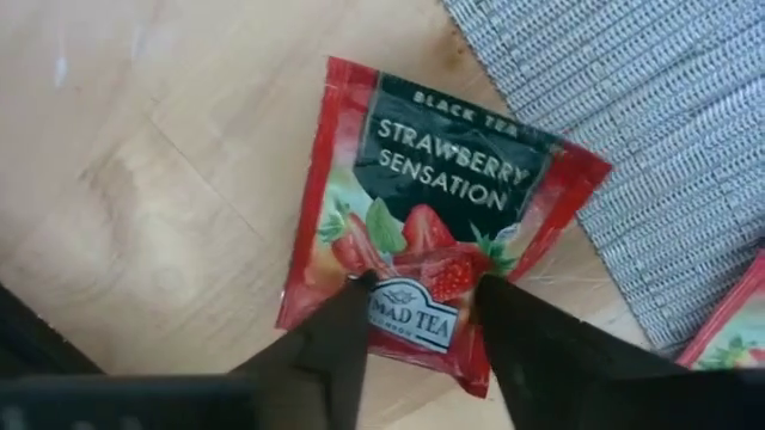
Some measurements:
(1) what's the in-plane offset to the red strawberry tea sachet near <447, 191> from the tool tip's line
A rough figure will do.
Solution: right: 0 cm, then up: 3 cm
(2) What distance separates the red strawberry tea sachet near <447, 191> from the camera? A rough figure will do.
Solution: 8 cm
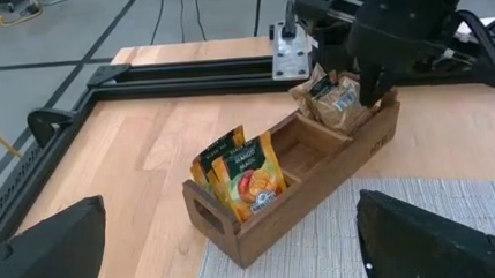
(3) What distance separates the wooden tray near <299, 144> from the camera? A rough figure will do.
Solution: 43 cm
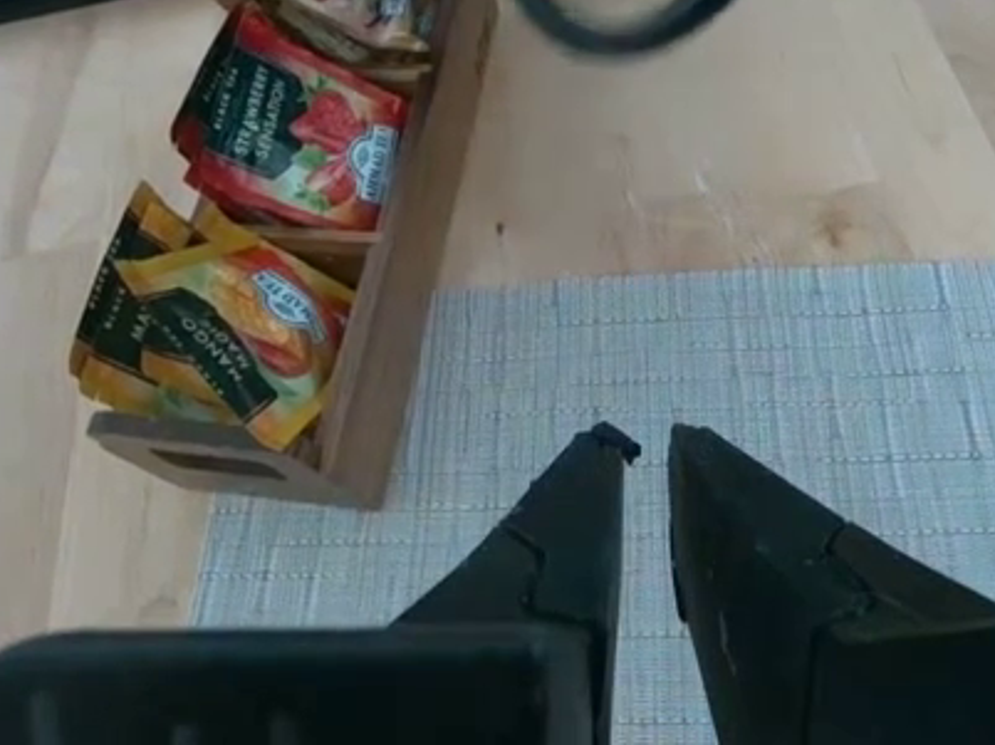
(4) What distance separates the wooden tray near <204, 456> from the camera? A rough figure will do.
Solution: 24 cm
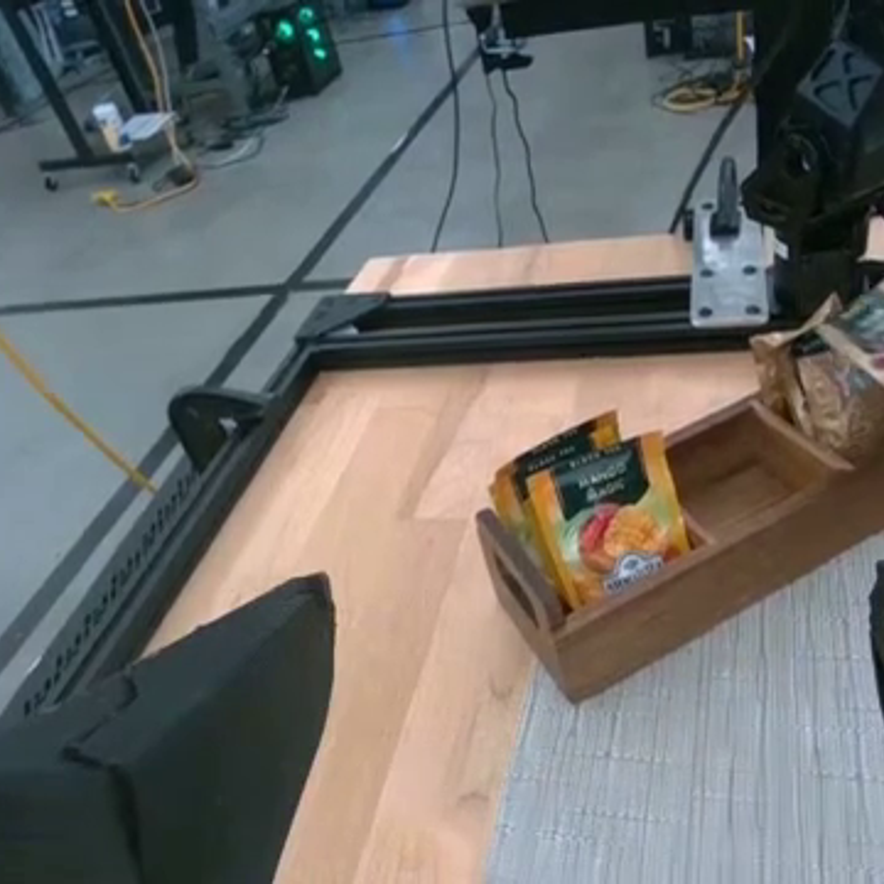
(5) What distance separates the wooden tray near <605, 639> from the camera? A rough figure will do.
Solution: 33 cm
